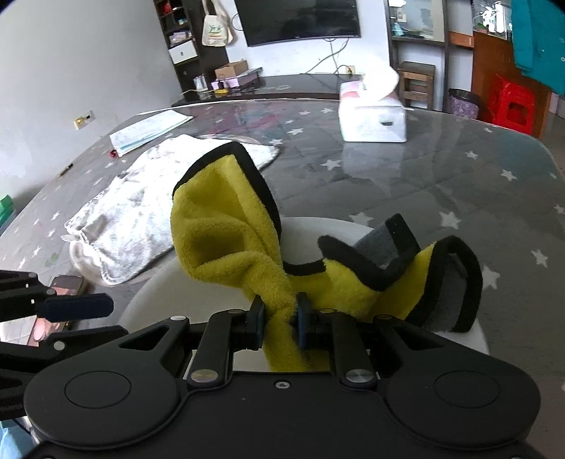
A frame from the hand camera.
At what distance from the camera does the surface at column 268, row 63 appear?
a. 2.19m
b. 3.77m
a. 2.19m
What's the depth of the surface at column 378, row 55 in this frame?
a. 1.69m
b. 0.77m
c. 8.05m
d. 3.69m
a. 1.69m
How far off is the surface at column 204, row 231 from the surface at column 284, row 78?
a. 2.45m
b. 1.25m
a. 2.45m
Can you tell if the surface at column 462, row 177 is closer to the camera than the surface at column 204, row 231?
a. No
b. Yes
a. No
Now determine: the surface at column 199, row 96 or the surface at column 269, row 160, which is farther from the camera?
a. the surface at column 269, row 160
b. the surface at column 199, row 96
b. the surface at column 199, row 96
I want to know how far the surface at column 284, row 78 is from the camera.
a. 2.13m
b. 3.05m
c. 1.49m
a. 2.13m
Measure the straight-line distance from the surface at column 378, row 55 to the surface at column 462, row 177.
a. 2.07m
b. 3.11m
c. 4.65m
a. 2.07m
